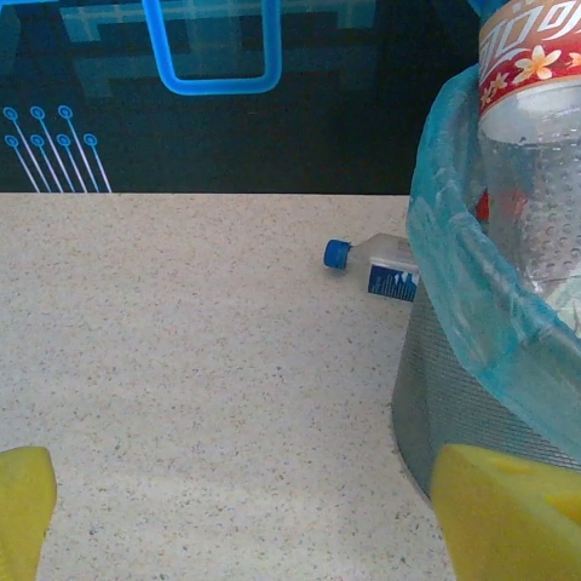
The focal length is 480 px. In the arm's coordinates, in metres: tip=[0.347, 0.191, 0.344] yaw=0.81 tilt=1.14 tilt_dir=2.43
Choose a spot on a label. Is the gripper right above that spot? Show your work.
Label: pixel (533, 41)
Spot straight below the gripper: below the image
Gap right in the image: about 0.123 m
Gap up in the image: about 0.175 m
Image right, in the arm's axes = (cos(yaw), sin(yaw)) = (cos(0.81), sin(0.81)) = (0.689, 0.724)
Image up, in the arm's axes = (-sin(yaw), cos(yaw)) = (-0.724, 0.689)
Move = gap right * image right + gap up * image up = 0.123 * (0.689, 0.724) + 0.175 * (-0.724, 0.689) = (-0.042, 0.210) m
New position = tip + move = (0.347, 0.191) + (-0.042, 0.210) = (0.305, 0.401) m
Distance to move = sqrt((-0.042)^2 + 0.210^2) = 0.214 m
Lined up (within 0.02 m)? 0.214 >= 0.02, so no
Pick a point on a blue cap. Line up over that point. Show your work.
Blue cap: pixel (337, 248)
Spot straight below the gripper: below the image
Gap right in the image: about 0.074 m
Gap up in the image: about 0.324 m
Image right, in the arm's axes = (cos(yaw), sin(yaw)) = (cos(0.81), sin(0.81)) = (0.689, 0.724)
Image up, in the arm's axes = (-sin(yaw), cos(yaw)) = (-0.724, 0.689)
Move = gap right * image right + gap up * image up = 0.074 * (0.689, 0.724) + 0.324 * (-0.724, 0.689) = (-0.184, 0.277) m
New position = tip + move = (0.347, 0.191) + (-0.184, 0.277) = (0.163, 0.468) m
Distance to move = sqrt((-0.184)^2 + 0.277^2) = 0.333 m
Lined up before moving (within 0.02 m)? 0.333 >= 0.02, so no
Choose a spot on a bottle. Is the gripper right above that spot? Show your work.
Bottle: pixel (383, 257)
Spot straight below the gripper: below the image
Gap right in the image: about 0.115 m
Gap up in the image: about 0.295 m
Image right, in the arm's axes = (cos(yaw), sin(yaw)) = (cos(0.81), sin(0.81)) = (0.689, 0.724)
Image up, in the arm's axes = (-sin(yaw), cos(yaw)) = (-0.724, 0.689)
Move = gap right * image right + gap up * image up = 0.115 * (0.689, 0.724) + 0.295 * (-0.724, 0.689) = (-0.134, 0.287) m
New position = tip + move = (0.347, 0.191) + (-0.134, 0.287) = (0.213, 0.478) m
Distance to move = sqrt((-0.134)^2 + 0.287^2) = 0.317 m
Lined up (within 0.02 m)? 0.317 >= 0.02, so no
